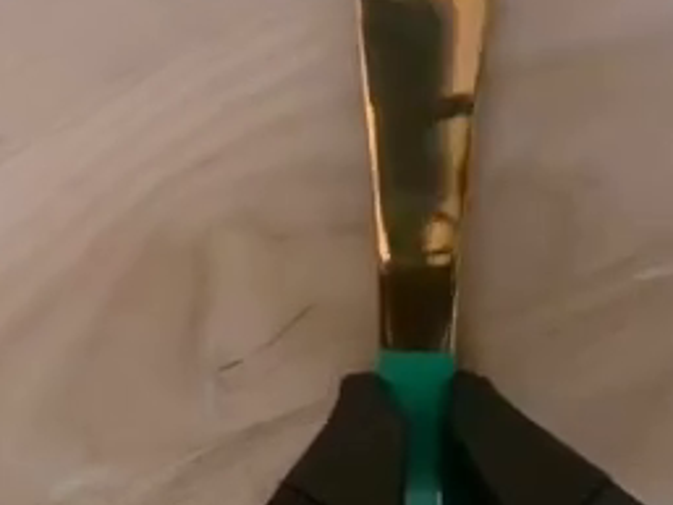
- Looking at this photo, what's the depth of the knife, in centimetres? Round it. Number only. Not visible? Then just say "NOT_FOUND".
= 10
